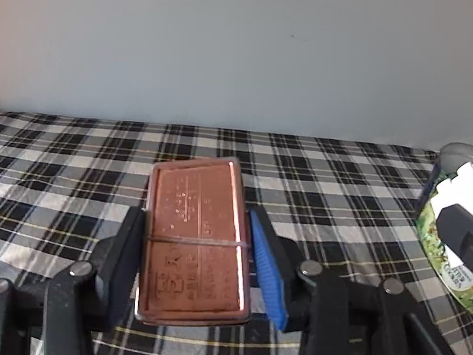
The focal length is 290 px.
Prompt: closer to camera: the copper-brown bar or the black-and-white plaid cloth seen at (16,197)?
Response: copper-brown bar

